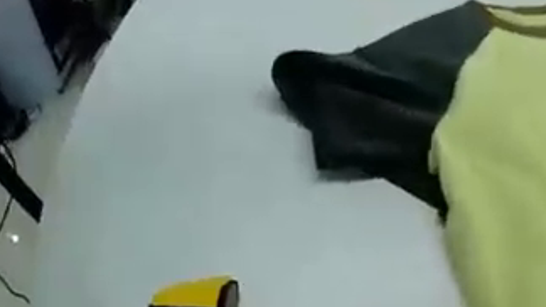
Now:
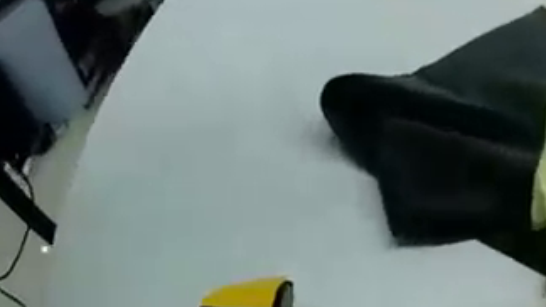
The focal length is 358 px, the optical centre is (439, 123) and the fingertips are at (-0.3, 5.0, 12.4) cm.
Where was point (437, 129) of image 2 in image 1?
[361, 94]
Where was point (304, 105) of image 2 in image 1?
[258, 76]
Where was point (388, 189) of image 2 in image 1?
[318, 140]
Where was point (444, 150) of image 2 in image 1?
[360, 108]
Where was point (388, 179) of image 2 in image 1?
[319, 132]
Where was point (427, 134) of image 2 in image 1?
[352, 97]
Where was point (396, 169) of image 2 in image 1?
[326, 124]
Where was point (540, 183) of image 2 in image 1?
[437, 138]
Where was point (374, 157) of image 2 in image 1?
[311, 115]
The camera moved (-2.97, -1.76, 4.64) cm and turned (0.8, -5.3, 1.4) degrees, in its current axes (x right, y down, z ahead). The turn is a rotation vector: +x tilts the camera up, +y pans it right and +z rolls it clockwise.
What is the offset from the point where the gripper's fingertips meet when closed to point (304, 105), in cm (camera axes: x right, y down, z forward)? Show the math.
In image 1: (258, 76)
Lens distortion: too large to triangulate
Depth by eye ≈ 22.0 cm
Right of the camera ≈ -8.8 cm
Down from the camera ≈ -1.1 cm
From the fingertips = (right, down, depth) − fingertips = (-8.8, -1.1, 22.0) − (-0.3, 5.0, 12.4) = (-8.5, -6.1, 9.6) cm
Is that point where the fingertips would close? no
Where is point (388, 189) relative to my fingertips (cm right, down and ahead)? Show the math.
In image 1: (318, 140)
Lens distortion: small
With the camera's turn undone = (318, 140) rotated by (-0.8, 5.3, -1.4) degrees = (354, 147)
Disparity in y = 147 − 189 = -42 px
Pixels from centre = 147 − 123 = 24 px
Depth = (focal length × move down − pixels from centre × move ahead) ÷ disparity = (358 × (-1.76) − 24 × 4.64) ÷ (-42) = (-630.08 − 111.36) ÷ (-42) = -741.44 ÷ (-42) = 17.7 cm
Right of the camera = (x − centre x) × depth ÷ focal length = (388 − 439) × 17.7 ÷ 358 = -2.5 cm
Down from the camera = (y − centre y) × depth ÷ focal length = (189 − 123) × 17.7 ÷ 358 = 3.3 cm
From the fingertips = (right, down, depth) − fingertips = (-2.5, 3.3, 17.7) − (-0.3, 5.0, 12.4) = (-2.2, -1.7, 5.3) cm
Is that point where the fingertips would close? no
